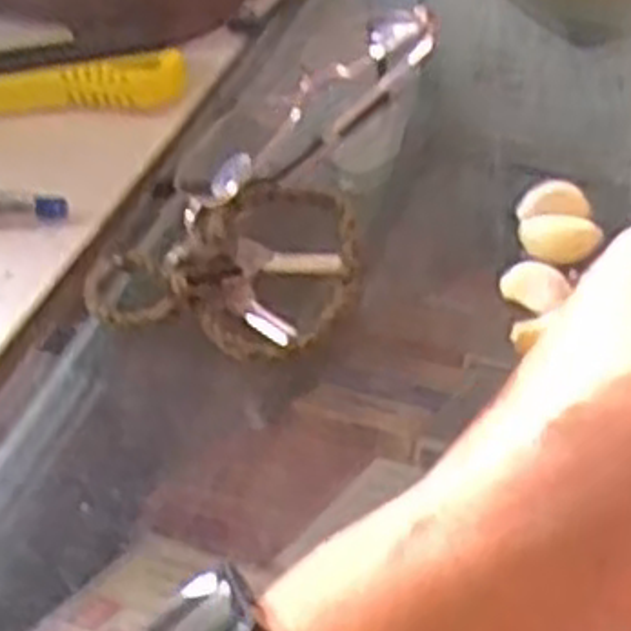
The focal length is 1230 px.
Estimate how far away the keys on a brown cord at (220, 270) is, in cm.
40.3
